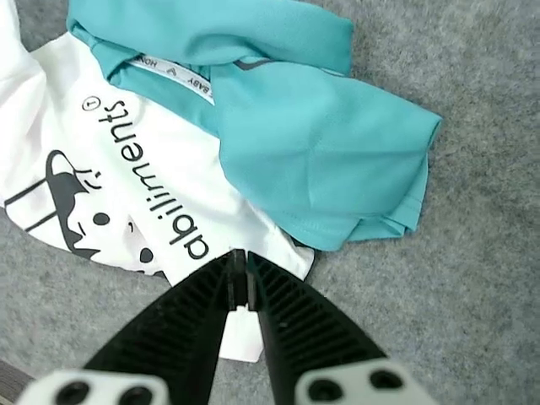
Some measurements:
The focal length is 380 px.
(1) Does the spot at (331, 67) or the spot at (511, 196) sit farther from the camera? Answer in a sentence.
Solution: Comparing how far the spot at (331, 67) and the spot at (511, 196) are from the camera, the farther is the spot at (511, 196).
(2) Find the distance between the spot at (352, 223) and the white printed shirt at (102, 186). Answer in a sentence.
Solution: The vector from the spot at (352, 223) to the white printed shirt at (102, 186) has a length of 15.8 cm.
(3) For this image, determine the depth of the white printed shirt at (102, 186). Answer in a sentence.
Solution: From the viewpoint of this photo, the white printed shirt at (102, 186) is 24.2 cm away.
